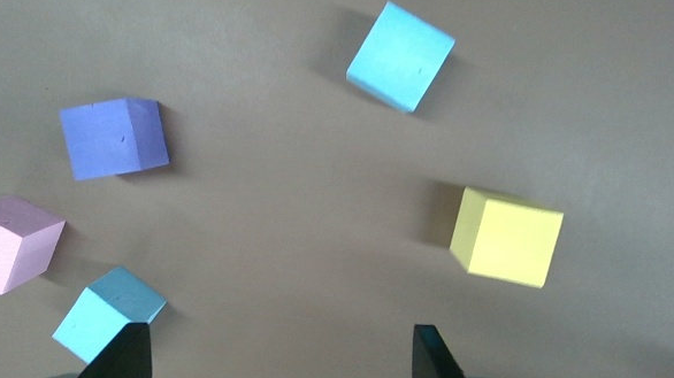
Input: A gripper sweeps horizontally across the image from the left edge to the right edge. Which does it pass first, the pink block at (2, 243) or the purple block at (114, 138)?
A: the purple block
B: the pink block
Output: B
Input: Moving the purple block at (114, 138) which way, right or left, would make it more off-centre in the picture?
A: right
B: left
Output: B
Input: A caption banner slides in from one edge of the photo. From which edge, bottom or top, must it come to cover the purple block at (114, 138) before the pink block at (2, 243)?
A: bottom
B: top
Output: B
